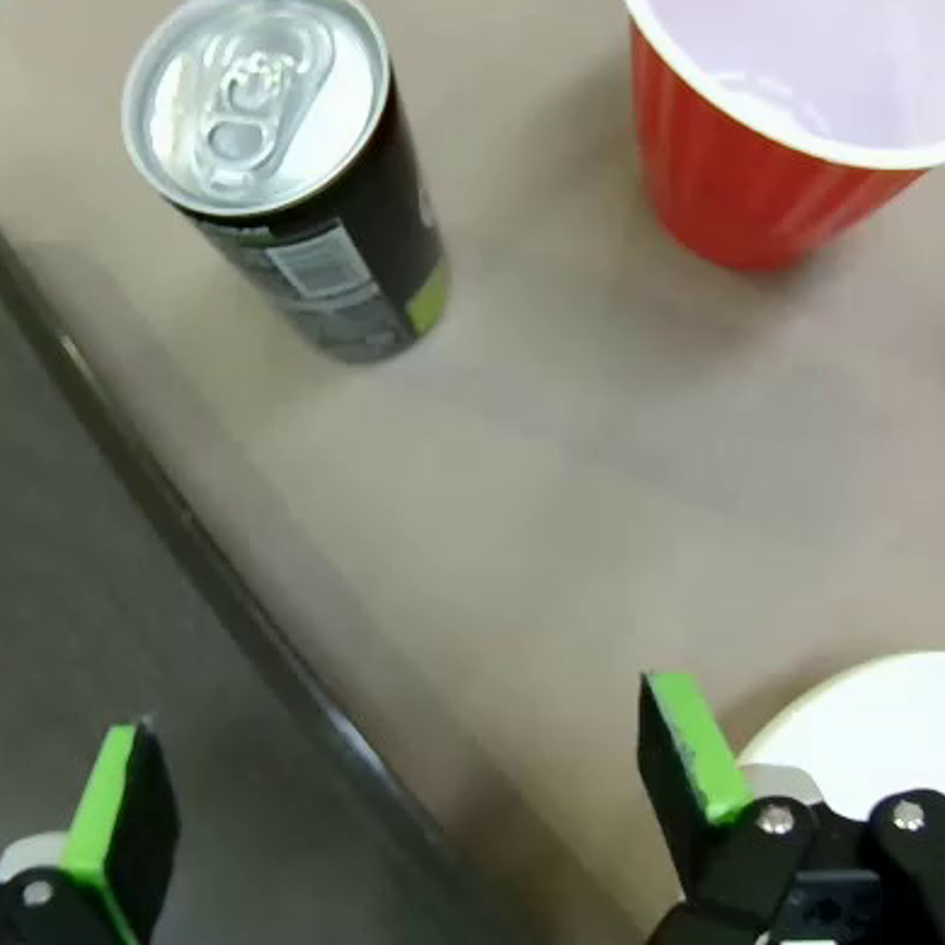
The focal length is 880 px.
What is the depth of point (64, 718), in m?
0.24
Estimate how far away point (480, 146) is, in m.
0.27
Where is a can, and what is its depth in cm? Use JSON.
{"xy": [265, 127], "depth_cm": 15.2}
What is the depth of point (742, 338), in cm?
24.1
